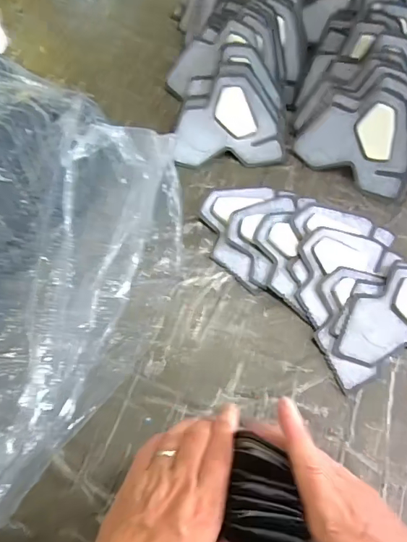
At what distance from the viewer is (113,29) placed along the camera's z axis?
25.46 inches

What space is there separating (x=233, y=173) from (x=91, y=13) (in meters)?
0.310

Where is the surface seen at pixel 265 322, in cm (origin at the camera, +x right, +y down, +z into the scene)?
(6.1, 5.2, 45.3)

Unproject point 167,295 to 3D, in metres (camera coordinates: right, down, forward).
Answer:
(-0.035, 0.026, 0.462)

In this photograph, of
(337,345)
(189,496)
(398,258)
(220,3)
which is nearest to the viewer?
(189,496)

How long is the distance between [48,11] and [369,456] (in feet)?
2.179

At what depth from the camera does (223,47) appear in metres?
0.542

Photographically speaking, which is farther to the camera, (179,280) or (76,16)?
(76,16)

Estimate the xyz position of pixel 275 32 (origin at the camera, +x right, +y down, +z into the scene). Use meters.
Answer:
(0.080, -0.256, 0.540)

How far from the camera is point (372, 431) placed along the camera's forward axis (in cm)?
39.9

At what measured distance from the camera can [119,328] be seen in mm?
441

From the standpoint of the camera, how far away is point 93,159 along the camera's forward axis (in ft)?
1.573

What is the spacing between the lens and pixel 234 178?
0.537 m

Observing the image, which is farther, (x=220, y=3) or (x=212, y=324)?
(x=220, y=3)

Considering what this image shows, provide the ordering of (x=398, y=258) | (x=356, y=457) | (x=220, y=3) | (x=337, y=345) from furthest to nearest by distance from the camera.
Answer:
(x=220, y=3) > (x=398, y=258) > (x=337, y=345) > (x=356, y=457)

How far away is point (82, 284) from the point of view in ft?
1.461

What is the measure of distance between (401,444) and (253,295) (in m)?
0.195

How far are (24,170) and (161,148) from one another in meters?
0.134

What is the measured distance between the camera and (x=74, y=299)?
0.438 meters

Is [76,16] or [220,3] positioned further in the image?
[76,16]

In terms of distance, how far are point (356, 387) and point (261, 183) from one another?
9.65 inches

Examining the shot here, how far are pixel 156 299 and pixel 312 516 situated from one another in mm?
248

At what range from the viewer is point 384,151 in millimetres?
502
